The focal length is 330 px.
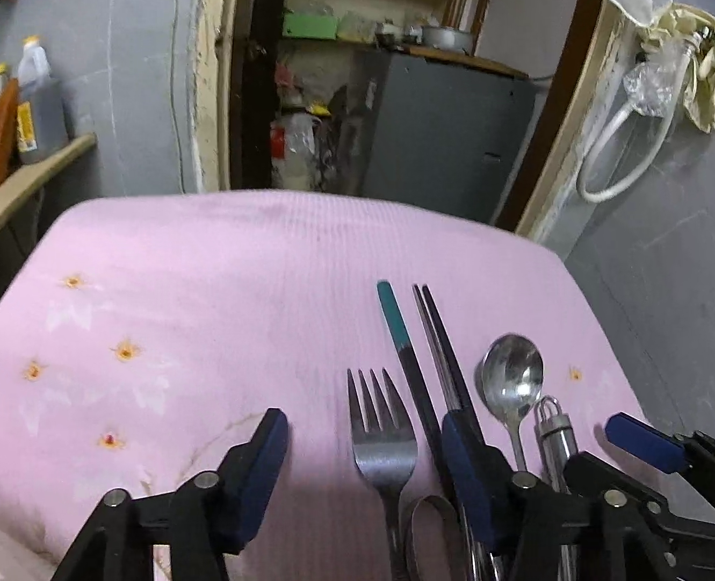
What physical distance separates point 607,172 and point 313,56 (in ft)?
4.89

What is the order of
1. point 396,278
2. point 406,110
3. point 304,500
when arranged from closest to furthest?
point 304,500, point 396,278, point 406,110

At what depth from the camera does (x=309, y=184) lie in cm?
147.5

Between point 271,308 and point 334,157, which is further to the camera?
point 334,157

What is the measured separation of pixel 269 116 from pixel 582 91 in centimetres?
109.8

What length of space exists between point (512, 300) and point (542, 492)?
16.8cm

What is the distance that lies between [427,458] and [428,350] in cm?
6.0

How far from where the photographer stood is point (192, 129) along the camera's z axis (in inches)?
18.46

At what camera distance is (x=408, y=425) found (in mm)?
132

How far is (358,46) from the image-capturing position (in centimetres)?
135.9

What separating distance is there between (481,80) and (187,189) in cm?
79.9

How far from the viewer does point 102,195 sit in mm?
492

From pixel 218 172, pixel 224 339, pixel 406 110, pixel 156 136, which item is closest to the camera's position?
pixel 224 339

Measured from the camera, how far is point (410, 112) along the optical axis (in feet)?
2.64

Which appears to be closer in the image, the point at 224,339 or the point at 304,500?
the point at 304,500

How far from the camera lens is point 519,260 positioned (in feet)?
0.82

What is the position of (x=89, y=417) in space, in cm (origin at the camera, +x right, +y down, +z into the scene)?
(-12.5, 5.3, 10.7)

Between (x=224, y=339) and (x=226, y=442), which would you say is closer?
(x=226, y=442)

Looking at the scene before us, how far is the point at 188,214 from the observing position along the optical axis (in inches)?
8.21

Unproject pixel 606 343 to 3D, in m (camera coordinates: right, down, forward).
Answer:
(0.197, 0.036, 0.205)

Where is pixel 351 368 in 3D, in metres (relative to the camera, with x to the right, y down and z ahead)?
(-0.003, 0.037, 0.154)

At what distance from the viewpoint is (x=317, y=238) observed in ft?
0.69

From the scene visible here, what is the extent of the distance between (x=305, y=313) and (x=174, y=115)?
19.68 inches
